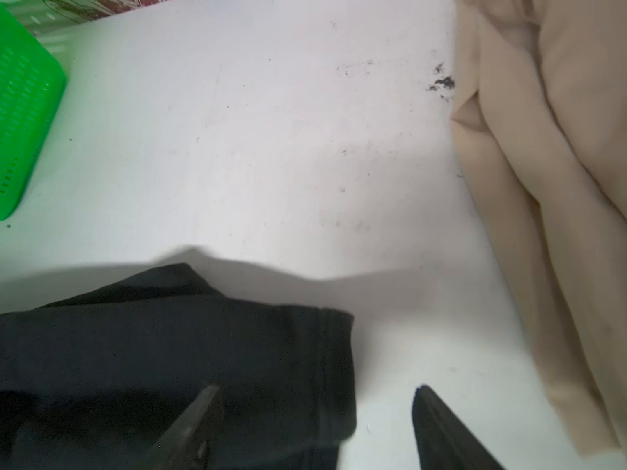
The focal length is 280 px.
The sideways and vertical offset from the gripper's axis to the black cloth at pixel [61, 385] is 160 mm left and 66 mm down.
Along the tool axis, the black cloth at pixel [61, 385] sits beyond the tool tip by 57 mm.
